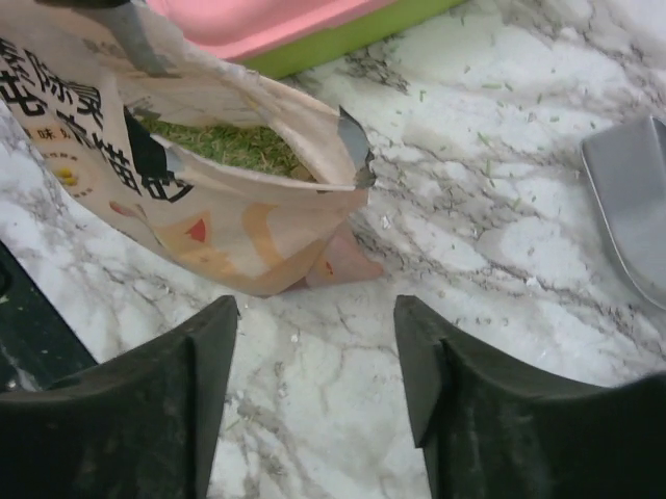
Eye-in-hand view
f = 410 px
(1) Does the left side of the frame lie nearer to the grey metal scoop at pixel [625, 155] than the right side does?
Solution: no
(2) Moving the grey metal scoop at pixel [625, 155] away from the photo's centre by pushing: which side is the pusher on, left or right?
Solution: left
